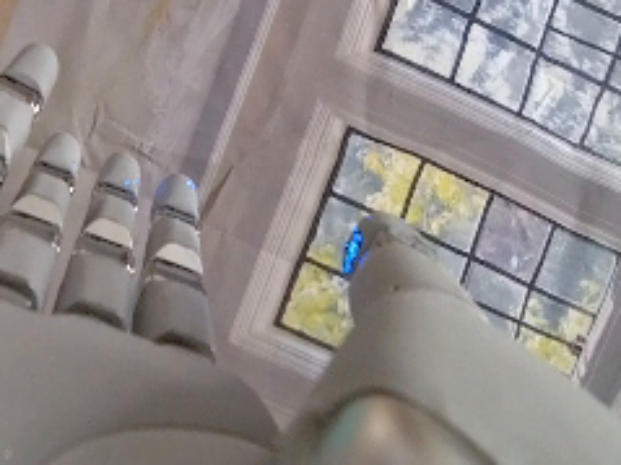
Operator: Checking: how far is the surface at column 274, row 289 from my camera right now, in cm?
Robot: 51.0 centimetres
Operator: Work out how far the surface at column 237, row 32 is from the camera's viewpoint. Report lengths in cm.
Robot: 48.9 centimetres
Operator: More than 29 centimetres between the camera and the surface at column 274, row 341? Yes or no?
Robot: yes
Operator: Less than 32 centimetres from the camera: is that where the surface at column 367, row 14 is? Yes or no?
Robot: no
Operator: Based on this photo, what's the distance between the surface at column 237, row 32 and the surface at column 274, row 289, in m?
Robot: 0.206 metres
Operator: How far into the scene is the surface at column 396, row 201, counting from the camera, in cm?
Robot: 54.3 centimetres
